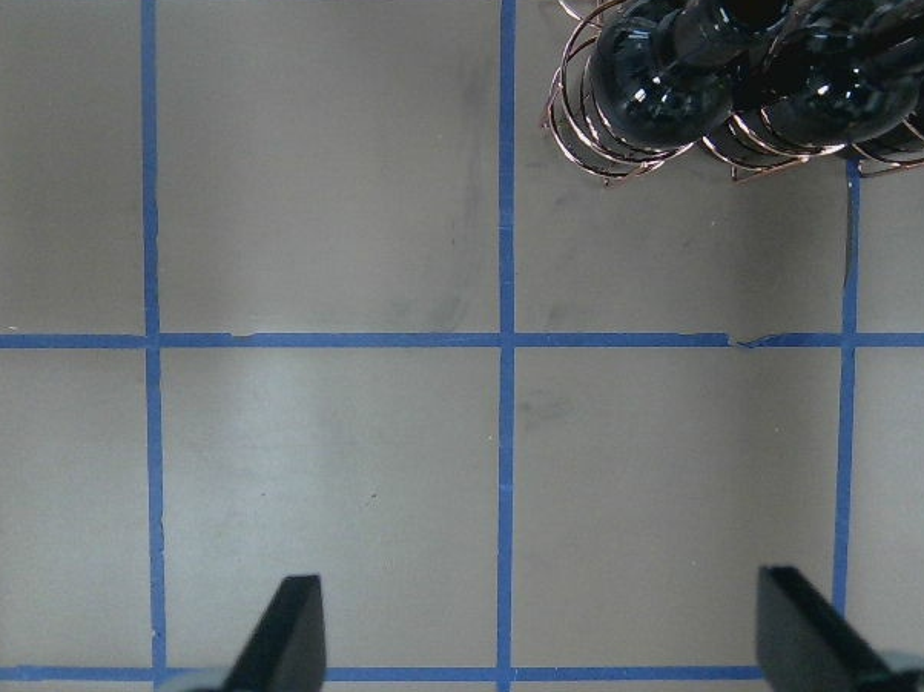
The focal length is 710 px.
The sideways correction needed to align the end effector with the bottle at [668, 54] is 2.6 inches to the right.
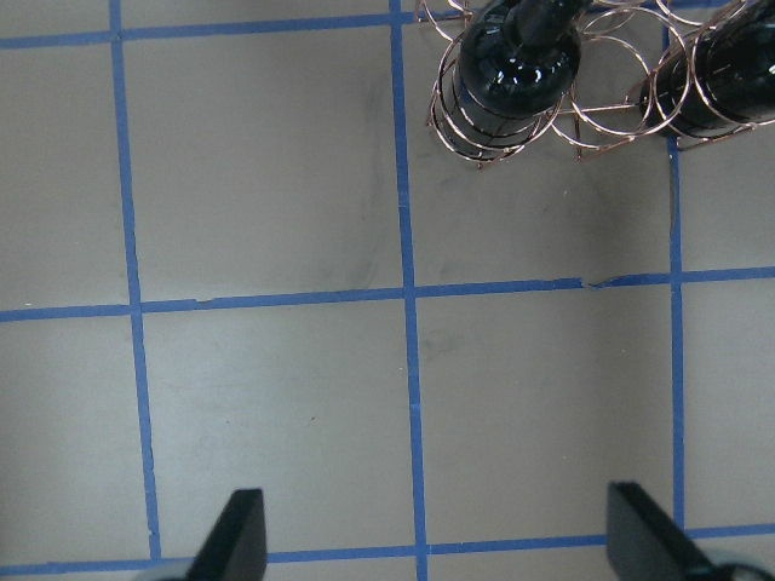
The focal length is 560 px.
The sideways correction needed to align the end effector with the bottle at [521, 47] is 2.3 inches to the right.
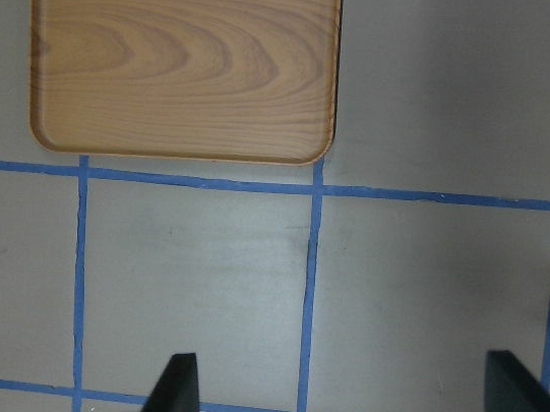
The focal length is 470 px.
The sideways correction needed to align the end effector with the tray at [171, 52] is 5.6 inches to the left.
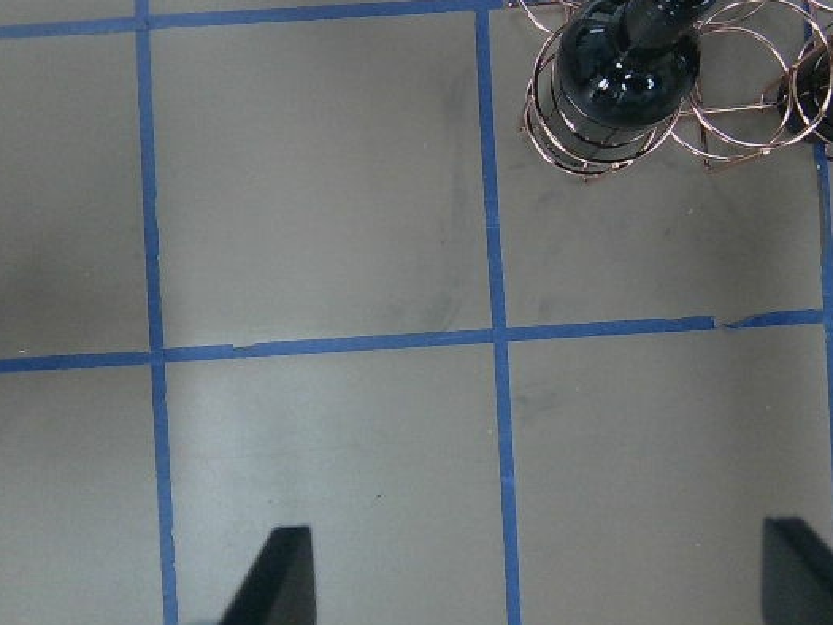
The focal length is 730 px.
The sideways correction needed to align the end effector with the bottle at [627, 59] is 2.3 inches to the right.
